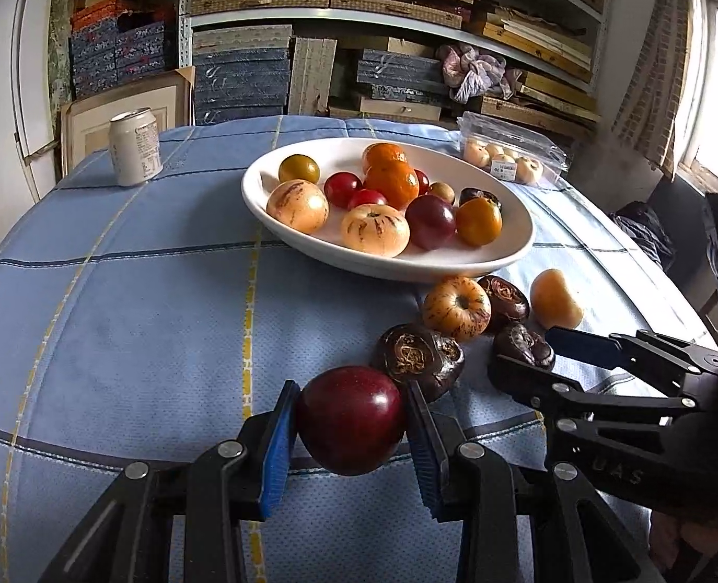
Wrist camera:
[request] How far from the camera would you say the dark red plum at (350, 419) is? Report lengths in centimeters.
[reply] 9.5 cm
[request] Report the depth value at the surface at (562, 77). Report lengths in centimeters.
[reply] 105.8 cm
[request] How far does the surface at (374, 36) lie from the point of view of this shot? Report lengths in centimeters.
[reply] 100.8 cm
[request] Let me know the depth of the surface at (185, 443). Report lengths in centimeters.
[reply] 12.2 cm
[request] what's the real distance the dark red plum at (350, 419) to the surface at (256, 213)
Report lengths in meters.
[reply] 0.155 m
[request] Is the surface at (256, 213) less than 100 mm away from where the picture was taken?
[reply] no
